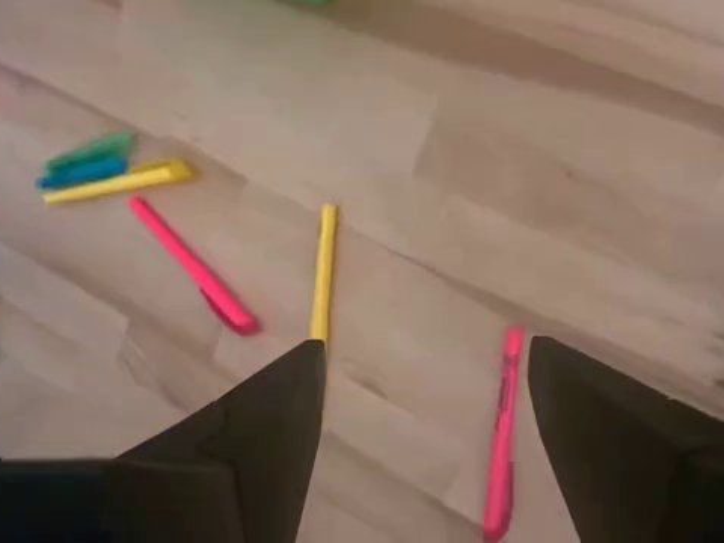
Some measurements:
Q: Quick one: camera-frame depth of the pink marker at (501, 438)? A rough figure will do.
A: 11 in
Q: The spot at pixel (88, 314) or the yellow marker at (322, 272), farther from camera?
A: The spot at pixel (88, 314)
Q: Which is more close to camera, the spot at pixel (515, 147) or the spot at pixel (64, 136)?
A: The spot at pixel (515, 147)
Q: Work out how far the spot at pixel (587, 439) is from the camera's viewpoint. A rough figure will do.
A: 3 in
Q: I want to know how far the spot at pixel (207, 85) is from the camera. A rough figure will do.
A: 13 in
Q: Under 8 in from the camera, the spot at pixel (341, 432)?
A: No
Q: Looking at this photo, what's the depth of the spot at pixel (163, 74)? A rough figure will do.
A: 14 in
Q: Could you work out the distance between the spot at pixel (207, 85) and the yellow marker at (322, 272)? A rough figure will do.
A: 6 in
